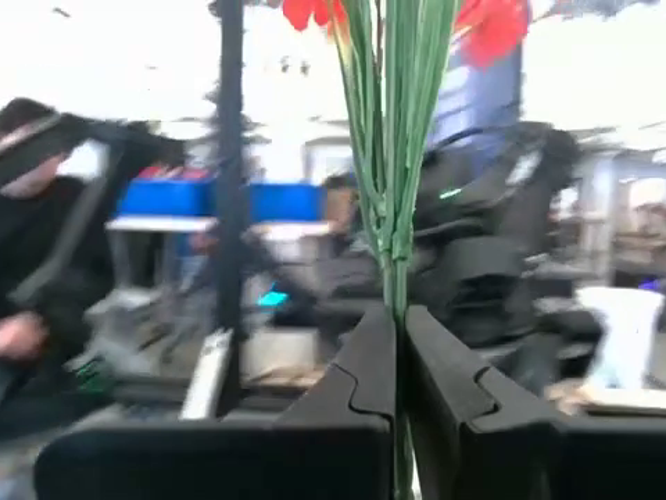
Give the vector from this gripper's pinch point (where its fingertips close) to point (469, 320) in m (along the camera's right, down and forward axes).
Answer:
(0.087, 0.034, 0.223)

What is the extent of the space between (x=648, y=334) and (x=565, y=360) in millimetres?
3025

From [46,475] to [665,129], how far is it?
5.14 m

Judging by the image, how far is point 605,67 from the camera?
3803 millimetres

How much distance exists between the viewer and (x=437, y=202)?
0.36 metres

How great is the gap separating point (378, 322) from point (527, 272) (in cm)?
27.0

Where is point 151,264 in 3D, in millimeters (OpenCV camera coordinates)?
(-1207, 97, 3043)

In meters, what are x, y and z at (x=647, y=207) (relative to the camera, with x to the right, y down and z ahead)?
(2.997, -0.405, 4.077)

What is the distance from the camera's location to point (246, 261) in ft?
1.83

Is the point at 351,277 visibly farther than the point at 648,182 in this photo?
No

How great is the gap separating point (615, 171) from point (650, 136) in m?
0.41

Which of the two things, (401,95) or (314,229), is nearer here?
(401,95)

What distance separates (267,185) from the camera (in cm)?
220.0

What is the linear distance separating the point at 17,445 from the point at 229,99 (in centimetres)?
131.1

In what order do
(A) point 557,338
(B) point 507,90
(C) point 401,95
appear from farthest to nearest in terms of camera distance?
(B) point 507,90, (A) point 557,338, (C) point 401,95

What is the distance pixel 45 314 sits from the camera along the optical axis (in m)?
0.60

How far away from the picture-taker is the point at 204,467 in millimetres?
34

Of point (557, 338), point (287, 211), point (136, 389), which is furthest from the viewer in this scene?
point (287, 211)

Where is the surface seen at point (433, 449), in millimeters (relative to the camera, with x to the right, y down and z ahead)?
(17, 33, 72)

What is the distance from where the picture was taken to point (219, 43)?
537 millimetres

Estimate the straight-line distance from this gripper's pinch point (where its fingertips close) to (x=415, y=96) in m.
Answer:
0.06

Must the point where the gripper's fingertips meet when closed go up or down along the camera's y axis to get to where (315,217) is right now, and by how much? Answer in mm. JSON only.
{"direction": "up", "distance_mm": 188}

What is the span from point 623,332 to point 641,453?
3264 millimetres

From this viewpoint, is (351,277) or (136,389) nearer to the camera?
(136,389)

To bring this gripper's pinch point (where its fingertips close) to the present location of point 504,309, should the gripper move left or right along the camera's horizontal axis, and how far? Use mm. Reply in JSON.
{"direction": "right", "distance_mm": 113}

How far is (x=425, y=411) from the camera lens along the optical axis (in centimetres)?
7.6

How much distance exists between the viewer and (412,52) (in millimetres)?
106
